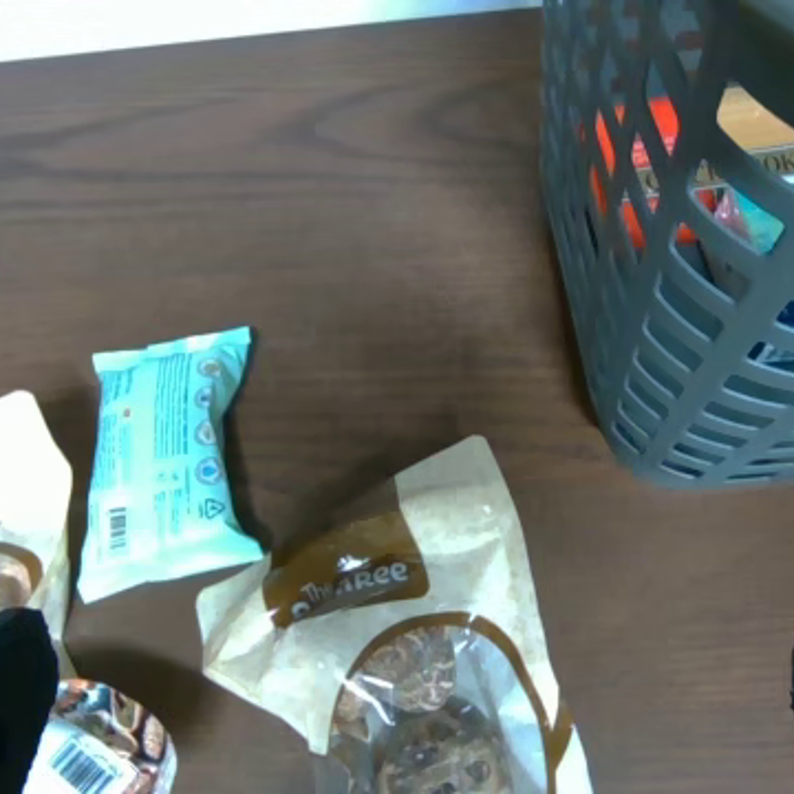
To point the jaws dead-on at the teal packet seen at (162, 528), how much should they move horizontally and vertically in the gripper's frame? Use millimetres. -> Move 103 millimetres to the left and 123 millimetres down.
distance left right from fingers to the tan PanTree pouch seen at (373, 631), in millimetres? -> 6 millimetres to the left, approximately.
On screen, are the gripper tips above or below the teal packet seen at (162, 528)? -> In the image, the gripper tips are below the teal packet seen at (162, 528).
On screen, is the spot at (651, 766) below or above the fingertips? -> The spot at (651, 766) appears below the fingertips in the image.
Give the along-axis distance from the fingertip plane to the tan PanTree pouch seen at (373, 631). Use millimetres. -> Close to 143 millimetres.
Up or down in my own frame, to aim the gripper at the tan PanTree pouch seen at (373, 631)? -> Go down.
